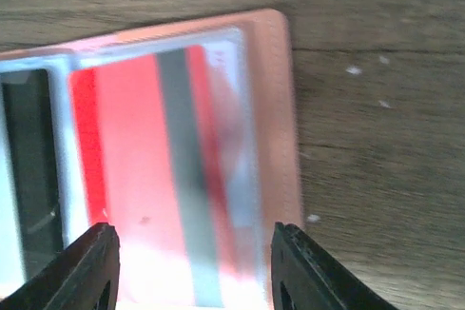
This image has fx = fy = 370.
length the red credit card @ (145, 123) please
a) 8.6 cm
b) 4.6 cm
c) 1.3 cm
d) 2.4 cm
a) 8.6 cm
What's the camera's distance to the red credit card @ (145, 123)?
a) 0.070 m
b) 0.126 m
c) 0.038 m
b) 0.126 m
